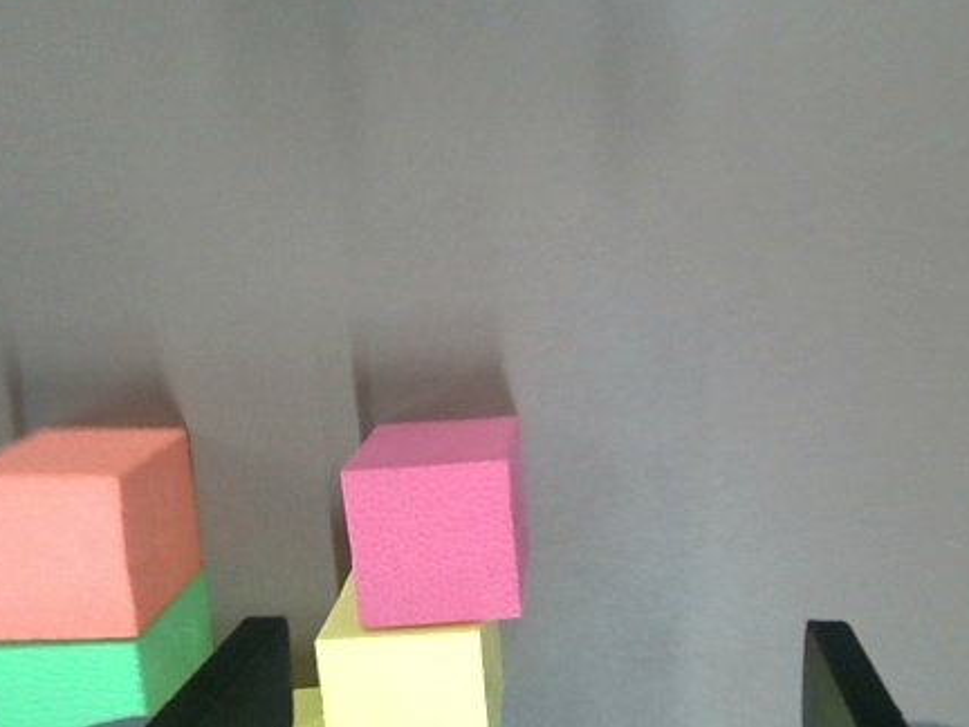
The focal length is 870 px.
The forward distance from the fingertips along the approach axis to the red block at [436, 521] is 129 mm.
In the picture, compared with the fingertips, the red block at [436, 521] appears higher.
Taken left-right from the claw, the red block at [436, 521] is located 46 mm left.
